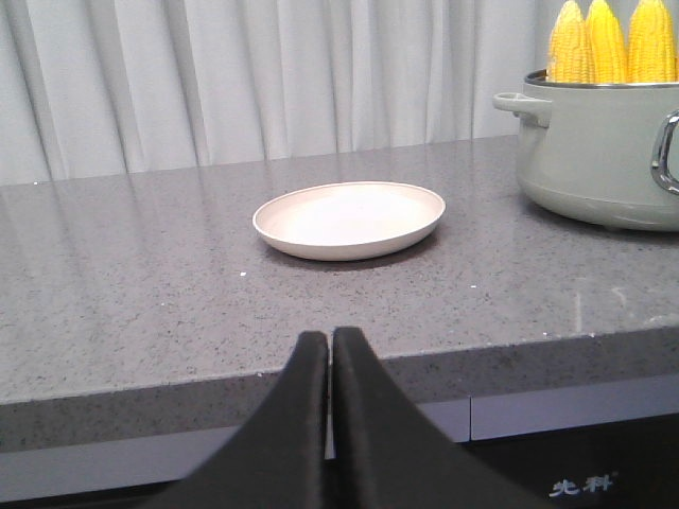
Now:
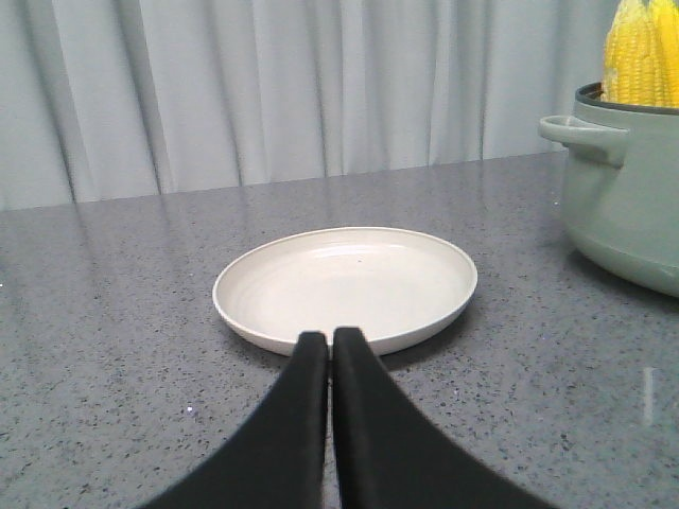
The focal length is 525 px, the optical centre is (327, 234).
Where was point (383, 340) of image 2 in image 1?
[373, 243]
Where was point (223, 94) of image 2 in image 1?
[252, 83]
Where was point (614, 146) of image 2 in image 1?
[542, 112]
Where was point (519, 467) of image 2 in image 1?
[454, 308]
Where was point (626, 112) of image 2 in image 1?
[554, 88]
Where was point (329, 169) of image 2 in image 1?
[340, 146]
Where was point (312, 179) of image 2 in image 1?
[326, 155]
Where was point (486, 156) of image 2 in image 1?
[474, 136]
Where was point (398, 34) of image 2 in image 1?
[399, 32]
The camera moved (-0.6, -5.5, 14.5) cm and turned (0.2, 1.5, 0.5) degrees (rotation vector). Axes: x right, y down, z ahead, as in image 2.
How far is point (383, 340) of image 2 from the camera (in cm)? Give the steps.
Match in image 1: (373, 243)
Lens distortion: small
With the camera's turn undone = (373, 243) rotated by (-0.2, -1.5, -0.5) degrees = (359, 244)
Parallax in y = 244 - 340 = -96 px
Pixels from centre = 244 - 234 = 10 px
Depth = (focal length * move down - pixels from centre * move ahead) / parallax = (525 * (-5.5) - 10 * 14.5) / (-96) = (-2887.5 - 145) / (-96) = -3032.5 / (-96) = 31.6 cm
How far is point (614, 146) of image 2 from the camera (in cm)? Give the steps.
Match in image 1: (542, 112)
Lens distortion: small
With the camera's turn undone = (542, 112) rotated by (-0.2, -1.5, -0.5) degrees = (525, 113)
Parallax in x = 525 - 614 = -89 px
Pixels from centre = 525 - 327 = 198 px
Depth = (focal length * move right - pixels from centre * move ahead) / parallax = (525 * (-0.6) - 198 * 14.5) / (-89) = (-315 - 2871) / (-89) = -3186 / (-89) = 35.8 cm
